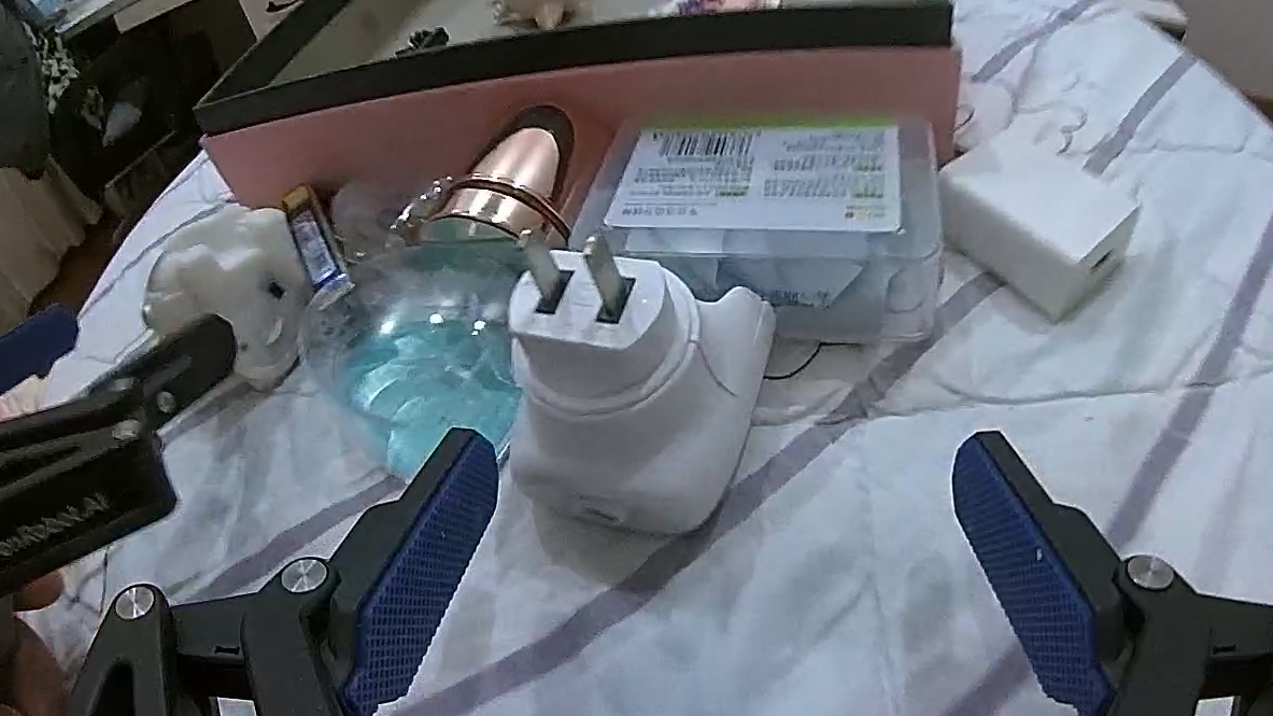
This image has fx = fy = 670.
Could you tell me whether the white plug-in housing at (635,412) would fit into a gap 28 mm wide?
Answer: no
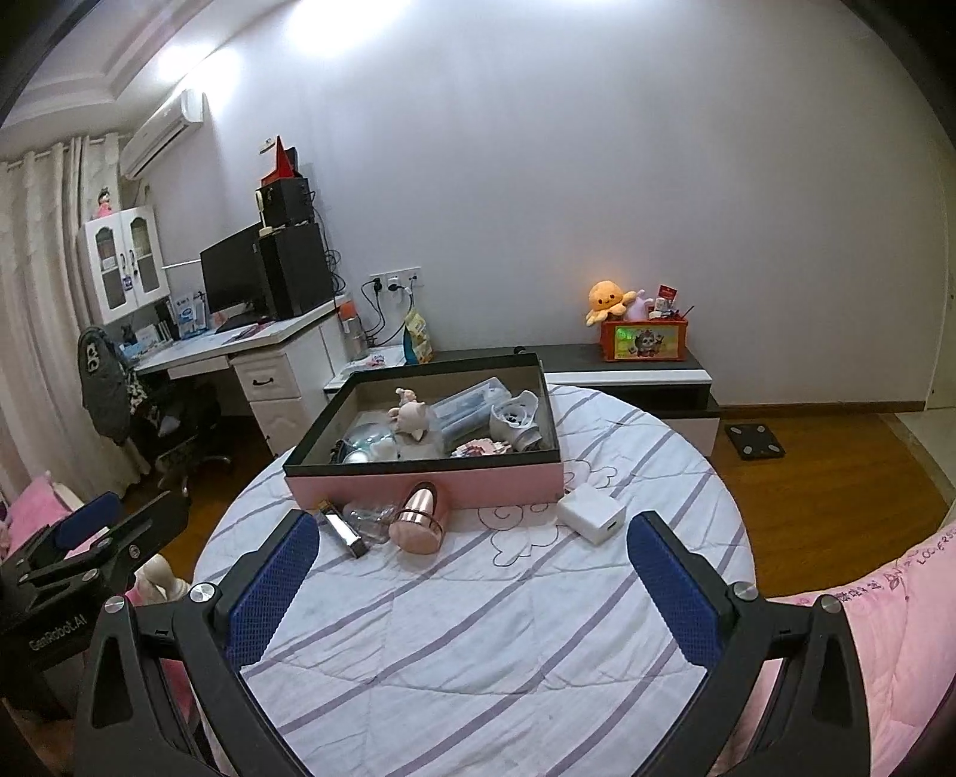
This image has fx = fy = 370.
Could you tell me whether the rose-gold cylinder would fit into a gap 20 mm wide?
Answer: no
